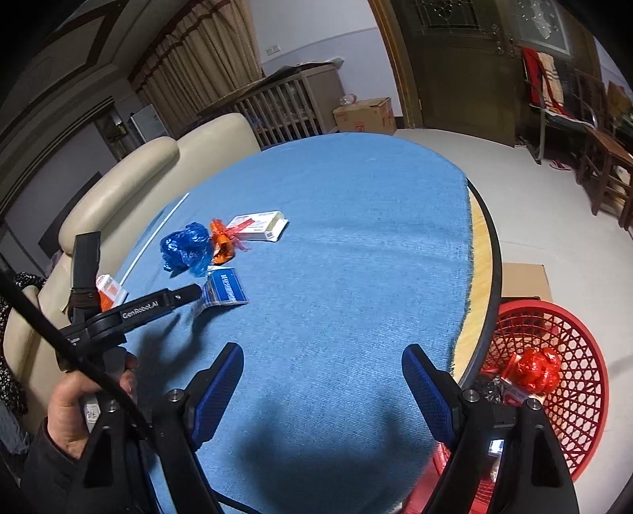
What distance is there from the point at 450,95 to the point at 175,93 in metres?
3.67

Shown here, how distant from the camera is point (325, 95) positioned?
1.69m

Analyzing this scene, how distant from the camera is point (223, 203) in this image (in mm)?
509

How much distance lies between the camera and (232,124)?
2.631 ft

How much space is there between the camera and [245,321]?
0.26 m

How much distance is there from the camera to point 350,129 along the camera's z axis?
1.89 m

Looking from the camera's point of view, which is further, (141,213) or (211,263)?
(141,213)

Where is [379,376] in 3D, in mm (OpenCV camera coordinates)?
(48, 78, 180)

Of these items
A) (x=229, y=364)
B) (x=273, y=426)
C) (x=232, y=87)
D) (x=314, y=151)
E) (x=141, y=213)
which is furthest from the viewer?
(x=232, y=87)

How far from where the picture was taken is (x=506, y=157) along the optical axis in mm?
1289

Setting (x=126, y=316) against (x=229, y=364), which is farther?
(x=126, y=316)

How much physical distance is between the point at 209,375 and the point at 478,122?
2461mm

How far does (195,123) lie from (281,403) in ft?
13.05

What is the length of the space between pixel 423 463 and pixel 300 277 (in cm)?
22.3

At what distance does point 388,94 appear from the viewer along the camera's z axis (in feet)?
5.89

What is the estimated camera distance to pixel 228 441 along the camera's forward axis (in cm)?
17.5

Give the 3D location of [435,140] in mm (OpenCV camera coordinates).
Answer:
(1004, -1194, 1692)
